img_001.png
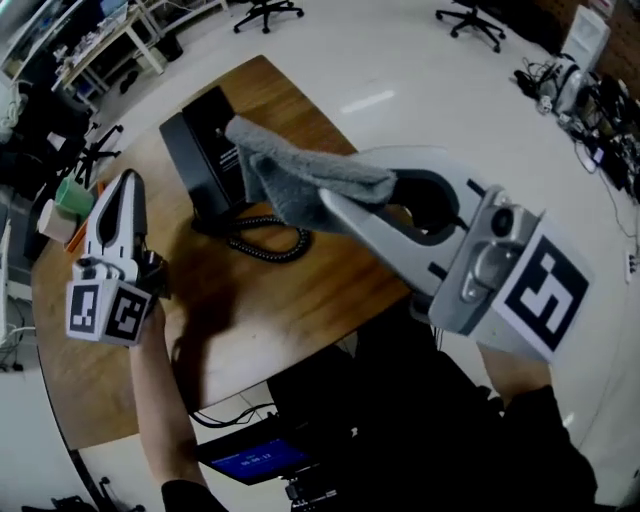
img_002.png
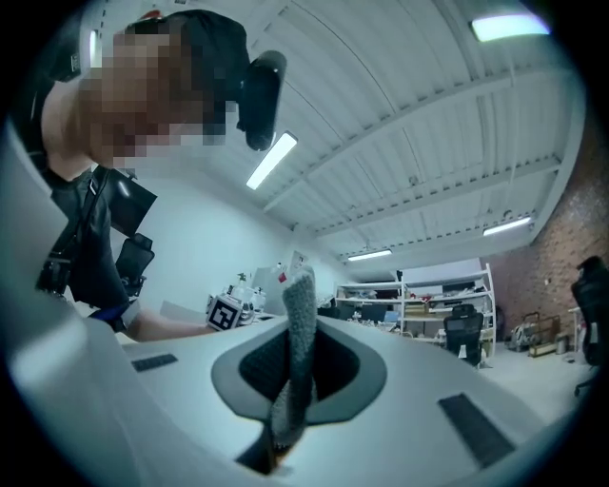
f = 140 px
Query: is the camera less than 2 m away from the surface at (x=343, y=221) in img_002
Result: No.
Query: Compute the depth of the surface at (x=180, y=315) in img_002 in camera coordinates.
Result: About 0.55 m.
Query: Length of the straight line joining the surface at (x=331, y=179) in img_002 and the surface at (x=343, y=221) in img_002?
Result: About 1.26 m.
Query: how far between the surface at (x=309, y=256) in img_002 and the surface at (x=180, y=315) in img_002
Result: About 3.43 m.
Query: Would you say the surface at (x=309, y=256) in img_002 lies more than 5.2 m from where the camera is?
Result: No.
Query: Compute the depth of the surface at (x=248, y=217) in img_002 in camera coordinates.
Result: About 3.06 m.
